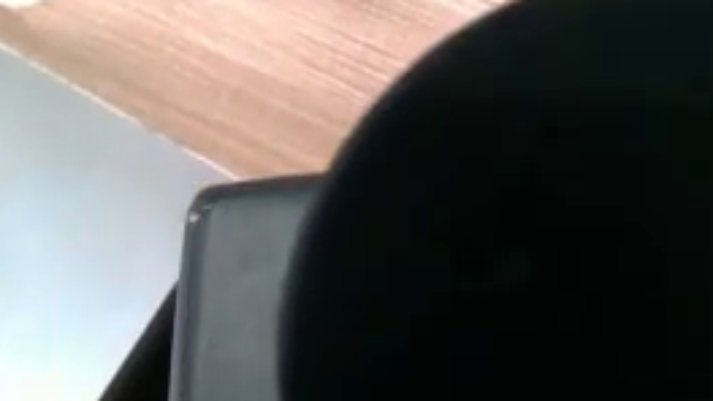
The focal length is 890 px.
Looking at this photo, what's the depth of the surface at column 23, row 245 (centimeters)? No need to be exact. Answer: Close to 163 centimeters.
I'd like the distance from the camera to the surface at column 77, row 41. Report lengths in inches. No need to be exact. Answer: The depth is 22 inches.
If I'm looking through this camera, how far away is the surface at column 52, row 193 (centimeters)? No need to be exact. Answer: Maybe 162 centimeters.
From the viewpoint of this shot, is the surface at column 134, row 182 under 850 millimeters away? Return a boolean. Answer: false
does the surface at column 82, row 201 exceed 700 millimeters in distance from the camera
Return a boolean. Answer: true
